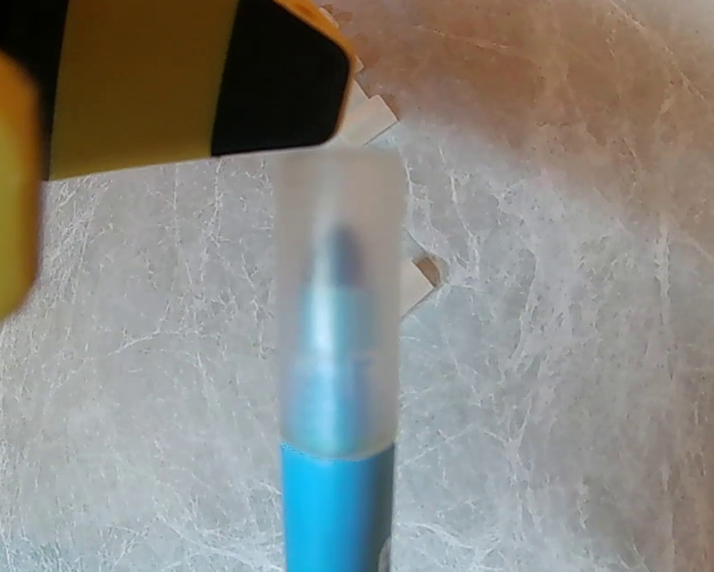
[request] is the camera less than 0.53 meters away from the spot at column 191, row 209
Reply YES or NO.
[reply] YES
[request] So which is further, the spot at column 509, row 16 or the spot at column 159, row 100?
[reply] The spot at column 509, row 16
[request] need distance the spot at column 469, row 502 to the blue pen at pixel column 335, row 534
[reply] 0.140 meters
